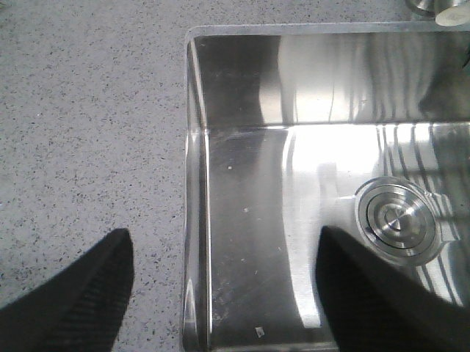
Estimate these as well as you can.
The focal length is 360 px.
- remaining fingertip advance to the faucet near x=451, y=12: 30 cm
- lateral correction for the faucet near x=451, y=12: right
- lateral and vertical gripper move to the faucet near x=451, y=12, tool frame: right 24 cm, up 8 cm
